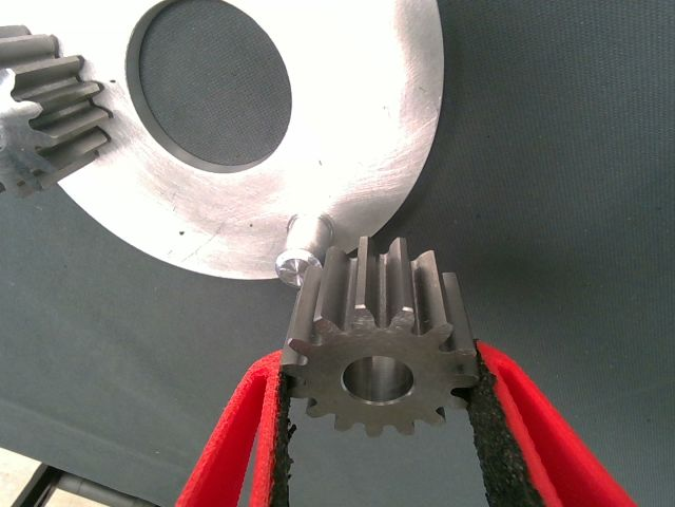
Input: The point at x=639, y=280 or the point at x=479, y=49, which one's closer? Answer in a sentence.
Output: It looks like the point at x=479, y=49 is nearer.
Input: Depth-wise, the point at x=522, y=57 or the point at x=506, y=206: which comes first? Answer in a sentence.
Output: I'd say the point at x=522, y=57.
Input: Estimate depth: the point at x=358, y=236. Give it in centimeters. No need to be exact. Answer in a sentence.
Output: The camera is 14 cm from the point at x=358, y=236.
